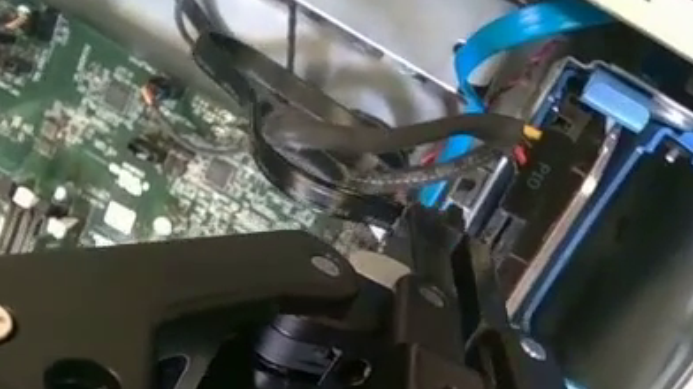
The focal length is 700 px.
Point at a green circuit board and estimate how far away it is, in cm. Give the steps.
Pixel: (50, 96)
Edge pixels: (54, 195), (130, 49)
Apparent size = sqrt((130 - 54)^2 + (195 - 49)^2) = 165 px
True size ≈ 8.2 cm
Depth = focal length * true size / apparent size = 700 * 8.2 / 165 = 34.8 cm
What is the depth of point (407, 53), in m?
0.228
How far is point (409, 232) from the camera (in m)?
0.146
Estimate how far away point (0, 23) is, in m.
0.324
